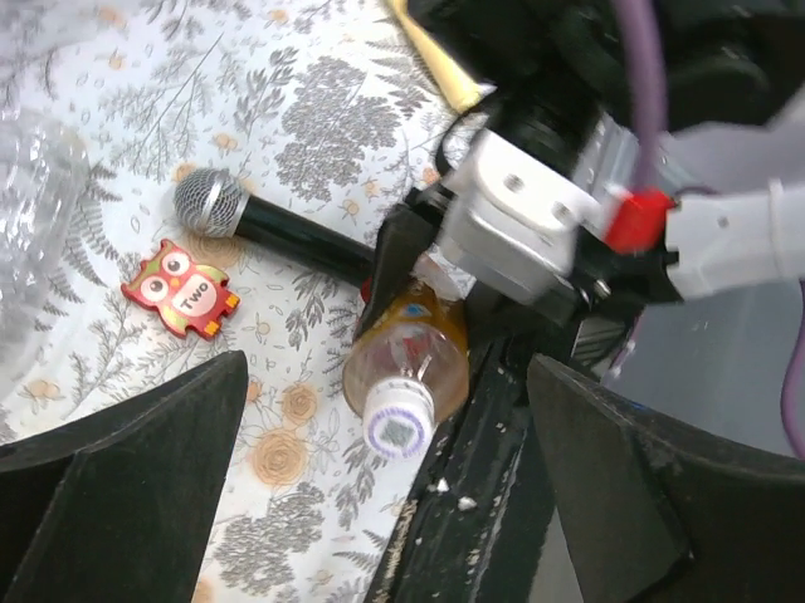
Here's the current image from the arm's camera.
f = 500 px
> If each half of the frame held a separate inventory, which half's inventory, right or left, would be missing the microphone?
right
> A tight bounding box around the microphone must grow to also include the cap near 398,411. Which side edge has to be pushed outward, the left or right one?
right
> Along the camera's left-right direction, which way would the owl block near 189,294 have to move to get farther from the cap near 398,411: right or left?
left
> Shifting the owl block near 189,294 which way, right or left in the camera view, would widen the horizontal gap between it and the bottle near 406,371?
left
